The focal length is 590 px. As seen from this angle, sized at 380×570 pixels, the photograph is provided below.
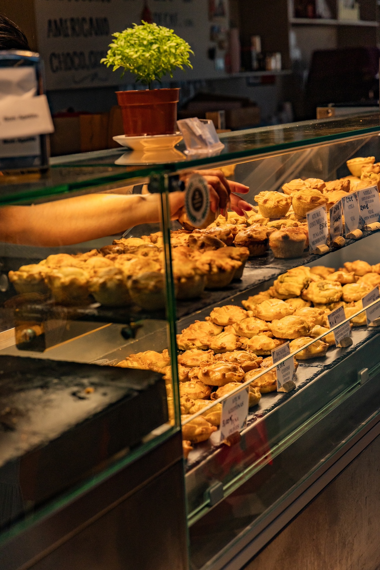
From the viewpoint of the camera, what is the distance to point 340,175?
6.70ft

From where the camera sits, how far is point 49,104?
12.6ft

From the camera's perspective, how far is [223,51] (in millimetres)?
4957

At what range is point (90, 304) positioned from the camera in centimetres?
103

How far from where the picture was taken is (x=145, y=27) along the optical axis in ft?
4.13

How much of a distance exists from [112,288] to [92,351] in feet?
0.43

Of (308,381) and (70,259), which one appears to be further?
(308,381)

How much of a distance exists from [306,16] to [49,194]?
5.09 metres

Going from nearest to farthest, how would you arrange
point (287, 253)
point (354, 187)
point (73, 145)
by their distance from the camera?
point (287, 253) < point (354, 187) < point (73, 145)

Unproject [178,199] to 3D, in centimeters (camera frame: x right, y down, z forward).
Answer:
(-2, -15, 107)

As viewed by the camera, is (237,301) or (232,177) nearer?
(232,177)

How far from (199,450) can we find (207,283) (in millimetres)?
411

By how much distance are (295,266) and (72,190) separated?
75 cm

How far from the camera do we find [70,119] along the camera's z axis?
140 inches

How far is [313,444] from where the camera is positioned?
5.42 ft

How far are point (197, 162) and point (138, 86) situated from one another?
11.2 ft

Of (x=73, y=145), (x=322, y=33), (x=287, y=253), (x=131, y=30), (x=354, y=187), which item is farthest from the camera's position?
(x=322, y=33)

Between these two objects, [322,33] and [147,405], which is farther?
[322,33]

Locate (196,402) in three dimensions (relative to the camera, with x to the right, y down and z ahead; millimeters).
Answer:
(17, 288, 1455)

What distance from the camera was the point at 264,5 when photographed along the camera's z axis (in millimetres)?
5051

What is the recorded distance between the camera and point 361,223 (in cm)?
189

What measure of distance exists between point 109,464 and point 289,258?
2.39 ft

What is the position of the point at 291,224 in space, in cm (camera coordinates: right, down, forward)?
(28, -17, 163)
